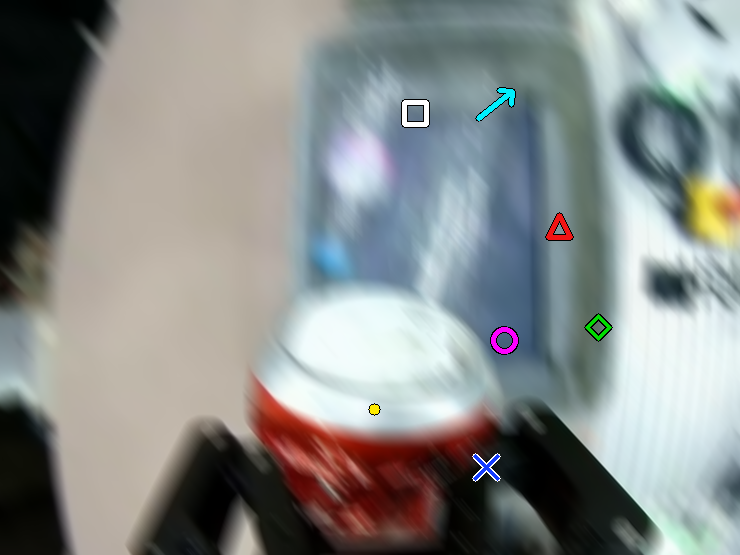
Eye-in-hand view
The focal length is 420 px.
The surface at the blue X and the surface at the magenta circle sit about 26.8 cm from each other.
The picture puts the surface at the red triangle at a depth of 33.6 cm.
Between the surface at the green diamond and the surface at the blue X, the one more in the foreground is the surface at the blue X.
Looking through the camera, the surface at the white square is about 36.9 cm away.
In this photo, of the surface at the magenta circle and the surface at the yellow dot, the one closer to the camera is the surface at the yellow dot.
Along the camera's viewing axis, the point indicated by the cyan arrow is 34.5 cm out.
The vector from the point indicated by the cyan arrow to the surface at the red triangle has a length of 13.1 cm.
